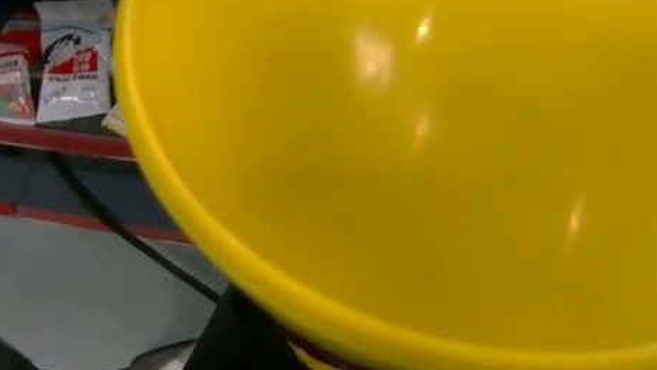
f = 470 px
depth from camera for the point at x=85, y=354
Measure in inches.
About 46.3 in from the camera.
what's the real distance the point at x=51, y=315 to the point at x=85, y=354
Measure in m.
About 0.147 m apart.
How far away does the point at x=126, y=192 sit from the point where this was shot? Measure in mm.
Roughly 1234 mm.
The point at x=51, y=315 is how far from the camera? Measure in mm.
1225 mm.
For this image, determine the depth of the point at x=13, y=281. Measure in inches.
About 50.1 in.
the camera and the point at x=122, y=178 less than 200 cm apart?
yes
